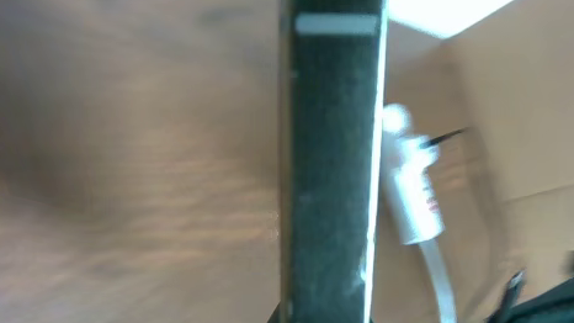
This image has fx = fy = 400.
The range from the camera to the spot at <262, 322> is 14.7 in.
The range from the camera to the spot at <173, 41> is 16.1 in.
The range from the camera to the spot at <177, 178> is 14.4 in.
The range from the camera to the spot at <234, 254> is 14.9 in.
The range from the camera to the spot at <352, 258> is 2.1 in.
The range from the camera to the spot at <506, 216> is 32.1 in.
